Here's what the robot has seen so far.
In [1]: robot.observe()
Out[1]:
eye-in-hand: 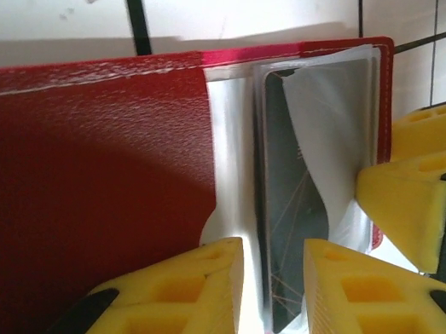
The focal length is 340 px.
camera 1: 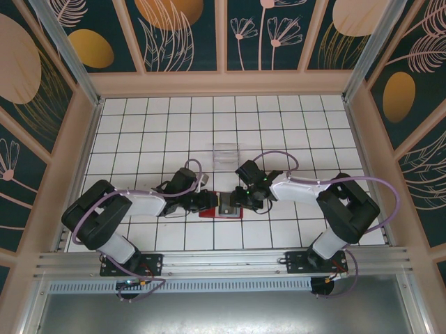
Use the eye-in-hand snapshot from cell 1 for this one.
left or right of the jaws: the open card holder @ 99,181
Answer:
Left, as far as I can tell.
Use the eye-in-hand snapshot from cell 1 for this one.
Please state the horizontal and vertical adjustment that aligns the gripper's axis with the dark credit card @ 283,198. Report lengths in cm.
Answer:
The offset is 0.3cm to the right and 1.0cm up.
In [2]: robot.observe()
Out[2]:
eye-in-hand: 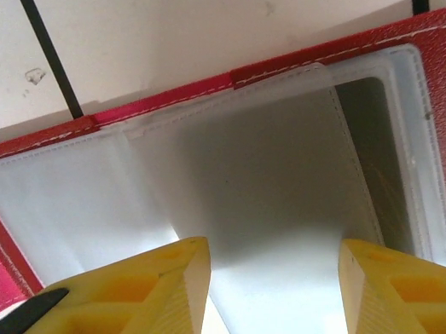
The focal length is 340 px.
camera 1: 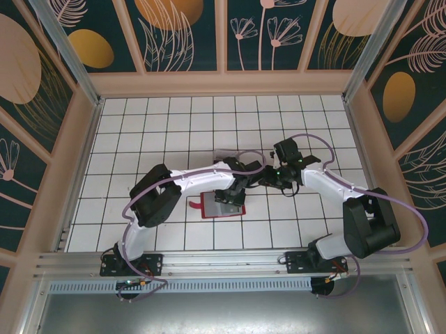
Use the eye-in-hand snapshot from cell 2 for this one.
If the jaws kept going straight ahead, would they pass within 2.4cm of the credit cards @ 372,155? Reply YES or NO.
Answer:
NO
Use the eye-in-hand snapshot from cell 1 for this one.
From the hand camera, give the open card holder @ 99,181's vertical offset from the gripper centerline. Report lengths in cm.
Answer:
Just 3.3cm up.
